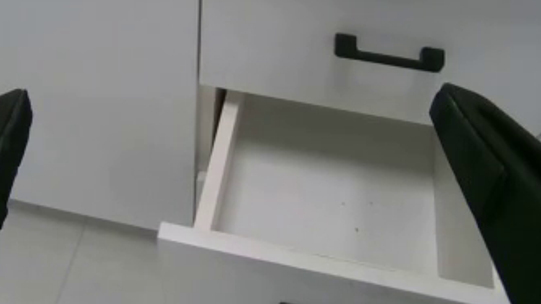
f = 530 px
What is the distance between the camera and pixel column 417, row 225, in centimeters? 75.4 cm
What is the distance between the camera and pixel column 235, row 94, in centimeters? 66.1 cm
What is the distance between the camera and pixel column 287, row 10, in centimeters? 50.6 cm
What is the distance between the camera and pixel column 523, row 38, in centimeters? 49.6 cm
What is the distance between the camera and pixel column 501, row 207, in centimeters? 11.2 cm
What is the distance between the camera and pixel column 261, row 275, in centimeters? 53.2 cm
